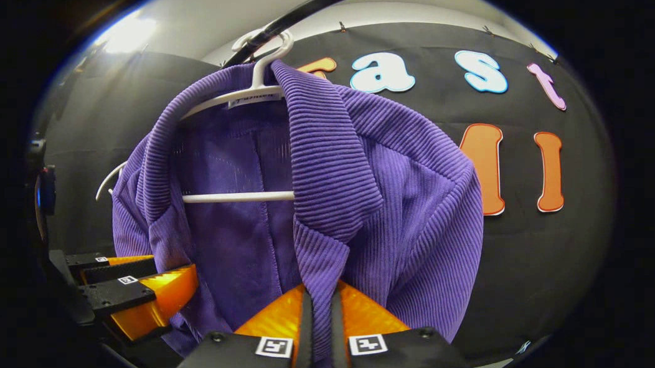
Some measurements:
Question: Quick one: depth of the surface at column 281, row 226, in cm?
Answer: Roughly 17.4 cm.

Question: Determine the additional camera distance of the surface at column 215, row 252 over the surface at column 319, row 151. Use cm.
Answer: Roughly 4.4 cm.

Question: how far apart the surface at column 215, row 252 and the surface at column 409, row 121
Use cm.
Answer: Roughly 23.3 cm.

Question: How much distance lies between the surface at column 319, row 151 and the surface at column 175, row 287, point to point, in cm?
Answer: Roughly 16.9 cm.

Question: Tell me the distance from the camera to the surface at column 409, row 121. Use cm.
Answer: Roughly 15.6 cm.

